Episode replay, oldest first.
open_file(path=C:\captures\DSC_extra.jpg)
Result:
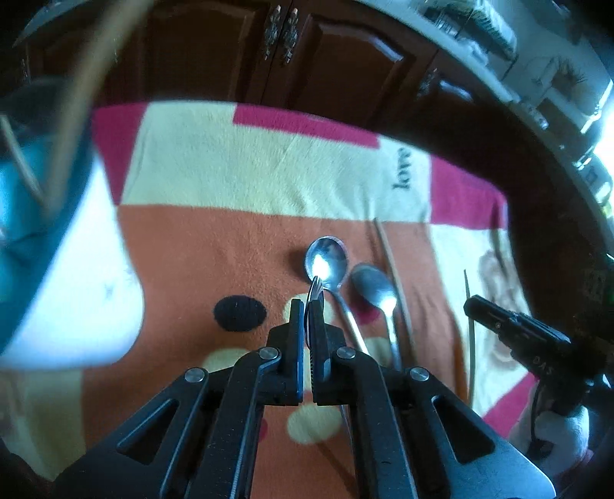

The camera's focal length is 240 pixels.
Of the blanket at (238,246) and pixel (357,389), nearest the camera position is pixel (357,389).
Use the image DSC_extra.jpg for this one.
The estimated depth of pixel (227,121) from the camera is 19 cm.
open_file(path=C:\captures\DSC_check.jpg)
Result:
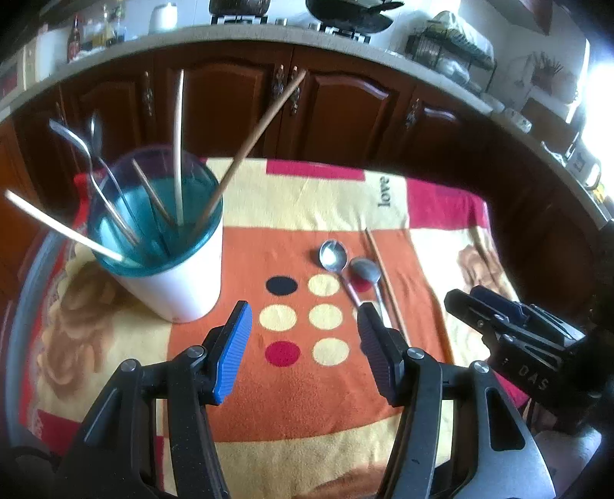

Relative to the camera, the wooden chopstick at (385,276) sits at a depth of 31 cm.
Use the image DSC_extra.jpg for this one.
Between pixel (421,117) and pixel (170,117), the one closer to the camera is pixel (170,117).
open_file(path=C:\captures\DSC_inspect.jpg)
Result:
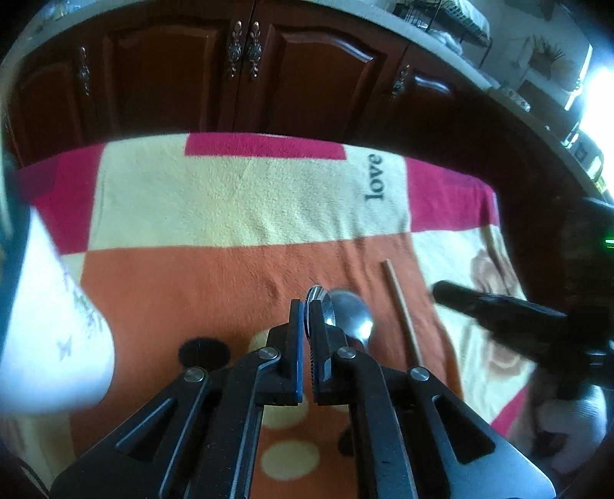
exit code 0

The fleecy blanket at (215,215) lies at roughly 19 cm from the camera.
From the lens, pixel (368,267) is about 22 cm away.
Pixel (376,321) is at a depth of 19 cm.
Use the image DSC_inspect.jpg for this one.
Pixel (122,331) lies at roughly 13 cm from the camera.
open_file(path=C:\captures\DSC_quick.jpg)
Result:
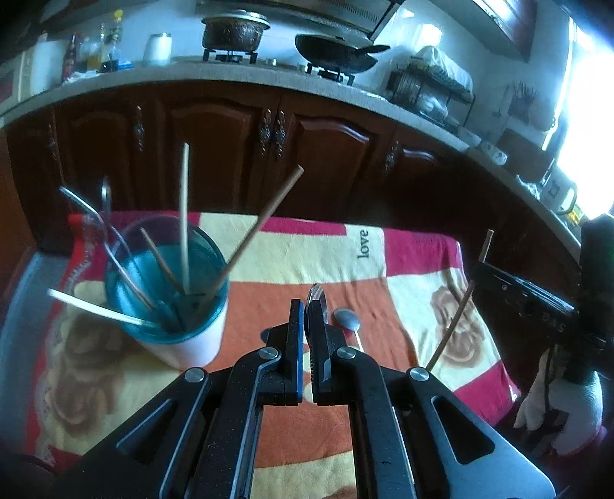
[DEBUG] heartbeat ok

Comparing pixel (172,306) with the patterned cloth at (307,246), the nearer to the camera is pixel (172,306).
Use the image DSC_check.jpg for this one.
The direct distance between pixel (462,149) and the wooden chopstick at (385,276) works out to 85 cm.
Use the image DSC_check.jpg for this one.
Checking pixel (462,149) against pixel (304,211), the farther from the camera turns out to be pixel (462,149).
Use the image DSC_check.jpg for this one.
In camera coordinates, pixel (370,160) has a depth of 79 cm.
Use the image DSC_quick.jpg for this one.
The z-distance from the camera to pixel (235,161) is 68 cm.
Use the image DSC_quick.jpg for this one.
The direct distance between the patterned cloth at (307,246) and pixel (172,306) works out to 24 cm.
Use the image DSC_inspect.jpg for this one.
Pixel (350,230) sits 23 cm from the camera.
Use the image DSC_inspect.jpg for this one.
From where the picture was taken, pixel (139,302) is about 15 cm away.
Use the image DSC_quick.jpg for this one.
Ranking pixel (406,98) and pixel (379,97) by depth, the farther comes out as pixel (406,98).
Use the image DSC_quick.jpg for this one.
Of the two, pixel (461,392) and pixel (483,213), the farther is pixel (483,213).
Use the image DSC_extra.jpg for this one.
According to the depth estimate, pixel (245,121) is 20 cm from the camera.
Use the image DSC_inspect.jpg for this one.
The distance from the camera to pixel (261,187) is 21 cm.
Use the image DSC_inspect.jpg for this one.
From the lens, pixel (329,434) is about 13 cm away.
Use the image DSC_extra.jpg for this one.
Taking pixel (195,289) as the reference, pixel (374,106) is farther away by 41 cm.
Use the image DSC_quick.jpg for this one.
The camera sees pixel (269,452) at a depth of 19 cm.
